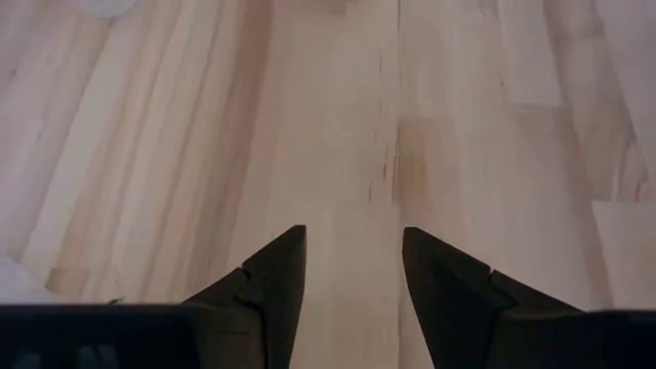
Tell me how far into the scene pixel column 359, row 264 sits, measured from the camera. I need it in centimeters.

About 22.4 centimeters from the camera.

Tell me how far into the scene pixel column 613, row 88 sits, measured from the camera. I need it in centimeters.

About 27.7 centimeters from the camera.

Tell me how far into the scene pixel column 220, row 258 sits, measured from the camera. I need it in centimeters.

About 22.5 centimeters from the camera.

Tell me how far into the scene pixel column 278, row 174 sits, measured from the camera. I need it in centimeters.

About 24.8 centimeters from the camera.

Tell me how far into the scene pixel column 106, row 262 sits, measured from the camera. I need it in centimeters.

About 22.3 centimeters from the camera.

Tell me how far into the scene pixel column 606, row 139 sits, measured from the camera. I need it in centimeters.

About 26.0 centimeters from the camera.

